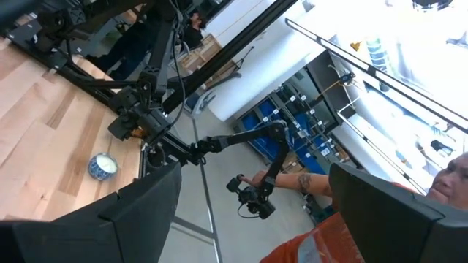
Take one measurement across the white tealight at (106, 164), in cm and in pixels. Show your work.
Physical span: about 5.1 cm
Endpoints: (97, 155), (114, 172)
Span in pixels = sqrt((114 - 97)^2 + (172 - 155)^2) = 24 px
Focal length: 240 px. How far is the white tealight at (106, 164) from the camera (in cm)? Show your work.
Distance = focal length * physical span / span in pixels = 240 * 5.1 / 24 = 51.0 cm
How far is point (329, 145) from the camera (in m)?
4.37
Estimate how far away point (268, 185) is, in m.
0.85
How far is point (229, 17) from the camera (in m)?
3.28
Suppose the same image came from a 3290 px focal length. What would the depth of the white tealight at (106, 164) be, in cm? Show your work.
Distance = focal length * physical span / span in pixels = 3290 * 5.1 / 24 = 699.1 cm
